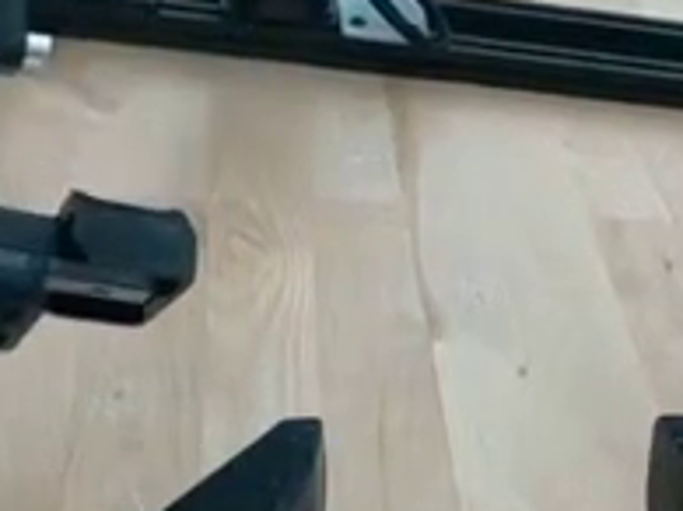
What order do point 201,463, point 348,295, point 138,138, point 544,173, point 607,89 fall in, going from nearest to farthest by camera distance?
point 201,463, point 348,295, point 138,138, point 544,173, point 607,89

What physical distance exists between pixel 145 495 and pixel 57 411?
0.160 feet

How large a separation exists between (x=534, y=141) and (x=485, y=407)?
204 millimetres

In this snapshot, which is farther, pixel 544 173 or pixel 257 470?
pixel 544 173

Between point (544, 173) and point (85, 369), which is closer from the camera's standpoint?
point (85, 369)

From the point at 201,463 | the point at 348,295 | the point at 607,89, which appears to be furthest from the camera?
the point at 607,89

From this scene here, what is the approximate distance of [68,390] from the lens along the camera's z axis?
41.8 centimetres

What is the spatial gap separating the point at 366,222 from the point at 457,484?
15.3 cm

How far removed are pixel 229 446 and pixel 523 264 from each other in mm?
178

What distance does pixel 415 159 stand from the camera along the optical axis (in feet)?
1.880

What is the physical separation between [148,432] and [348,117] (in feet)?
0.783

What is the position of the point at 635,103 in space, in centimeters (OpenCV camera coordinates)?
(17.0, -8.8, 65.5)

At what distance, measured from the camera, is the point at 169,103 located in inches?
22.58

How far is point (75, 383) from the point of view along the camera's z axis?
16.60 inches

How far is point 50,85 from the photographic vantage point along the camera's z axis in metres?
0.567

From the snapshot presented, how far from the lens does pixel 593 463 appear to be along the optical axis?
1.428ft

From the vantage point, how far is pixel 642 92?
652 millimetres

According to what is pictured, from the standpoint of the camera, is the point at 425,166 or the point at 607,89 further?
the point at 607,89

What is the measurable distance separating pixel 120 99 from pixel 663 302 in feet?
0.919

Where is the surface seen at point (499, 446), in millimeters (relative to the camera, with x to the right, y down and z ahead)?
(61, 73, 435)

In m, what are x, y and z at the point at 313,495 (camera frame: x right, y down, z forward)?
(-0.002, 0.019, 0.092)

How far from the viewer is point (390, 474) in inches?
16.36

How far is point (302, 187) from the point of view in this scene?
539mm
